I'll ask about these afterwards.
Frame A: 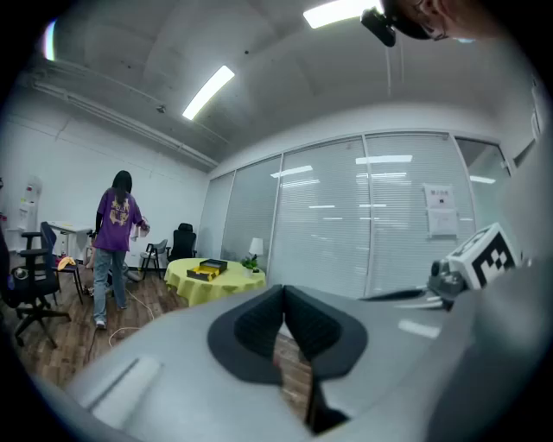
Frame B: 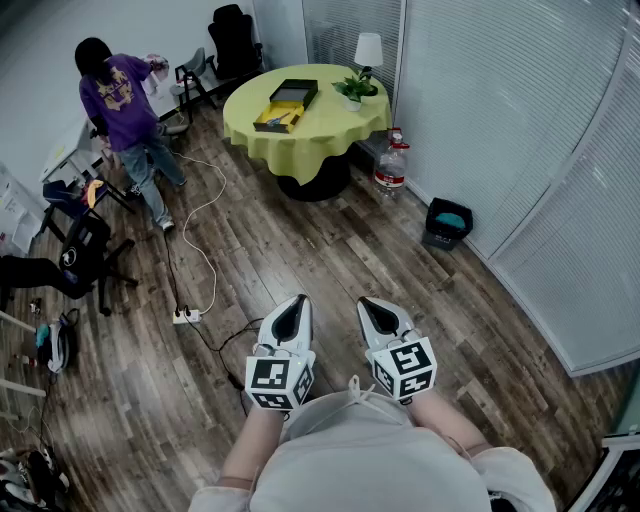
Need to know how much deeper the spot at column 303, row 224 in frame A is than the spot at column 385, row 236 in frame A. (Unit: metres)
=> 0.47
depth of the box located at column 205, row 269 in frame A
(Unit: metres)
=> 1.07
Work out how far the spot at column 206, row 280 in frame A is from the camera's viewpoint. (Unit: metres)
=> 0.84
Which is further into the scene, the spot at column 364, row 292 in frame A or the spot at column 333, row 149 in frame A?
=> spot at column 333, row 149 in frame A
